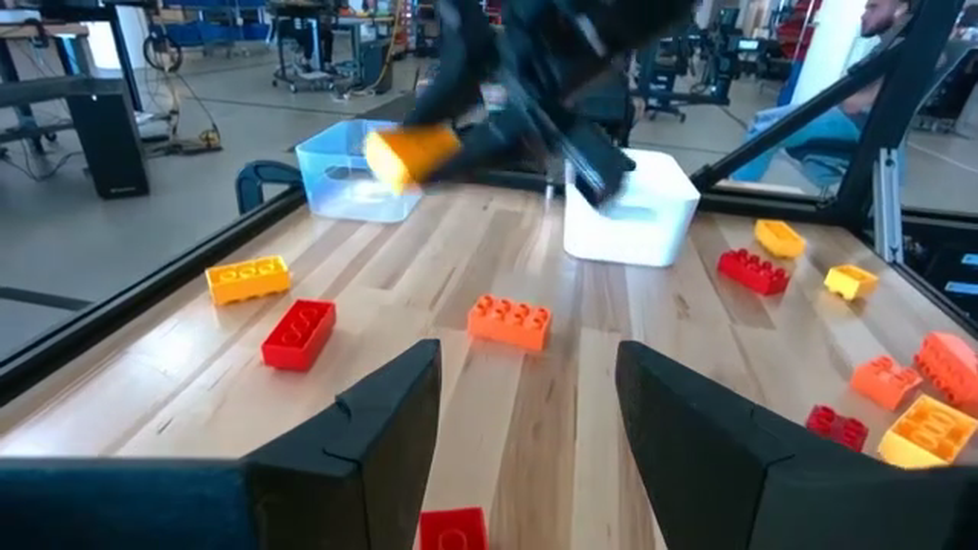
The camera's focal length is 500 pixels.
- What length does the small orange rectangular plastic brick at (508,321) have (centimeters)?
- 6.4 cm
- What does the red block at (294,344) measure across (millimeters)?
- 39 mm
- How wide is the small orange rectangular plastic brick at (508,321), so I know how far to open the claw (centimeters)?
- 3.5 cm
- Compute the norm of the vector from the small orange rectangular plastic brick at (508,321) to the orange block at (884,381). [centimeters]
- 28.3 cm
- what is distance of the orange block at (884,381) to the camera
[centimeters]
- 36.3 cm
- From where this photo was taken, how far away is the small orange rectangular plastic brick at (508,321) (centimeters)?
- 40.2 cm
